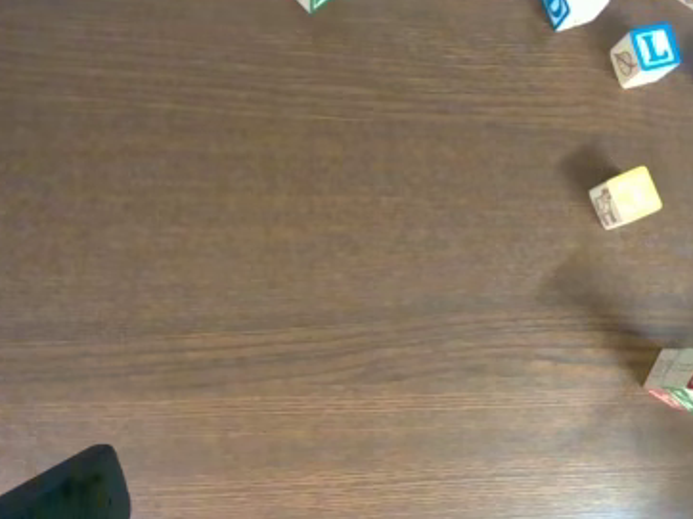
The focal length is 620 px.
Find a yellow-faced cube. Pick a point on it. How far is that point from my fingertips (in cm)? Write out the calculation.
Where the fingertips would meet: at (430, 475), depth ~ 9.5 cm
Yellow-faced cube: at (626, 196), depth ~ 40.6 cm
Forward = object depth - fingertip depth = 40.6 - 9.5 = 31.1 cm
Right of the fingertips ~ 12.5 cm
Down from the fingertips ~ -7.3 cm
Total distance = sqrt(forward**2 + right**2 + down**2) = sqrt(31.1**2 + 12.5**2 + (-7.3)**2) = 34.3 cm
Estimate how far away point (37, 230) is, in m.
0.37
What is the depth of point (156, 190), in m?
0.38
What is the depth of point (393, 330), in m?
0.40
